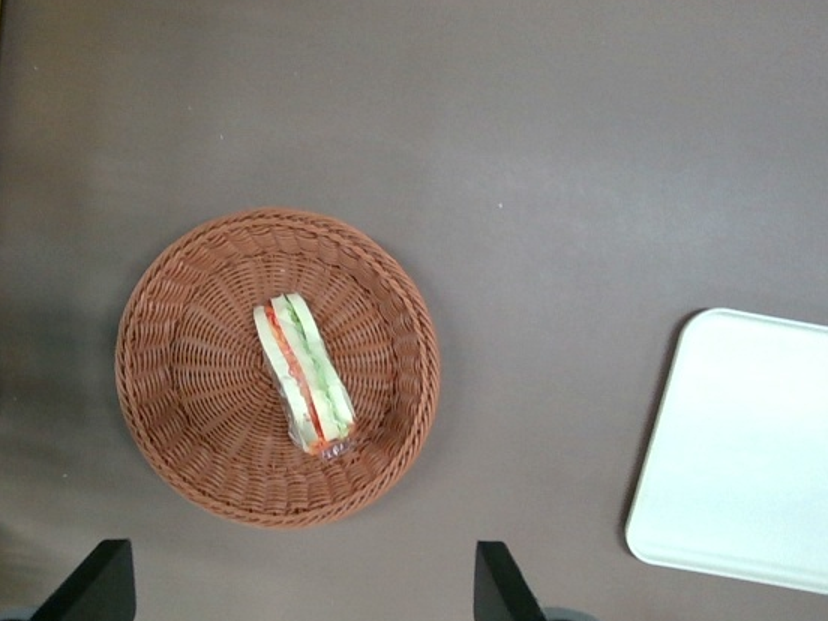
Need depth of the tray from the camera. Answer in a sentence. The z-distance from the camera to the tray is 22.9in.
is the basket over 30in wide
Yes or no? no
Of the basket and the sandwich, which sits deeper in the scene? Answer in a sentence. Comparing the sandwich and the basket, the more distant object is the basket.
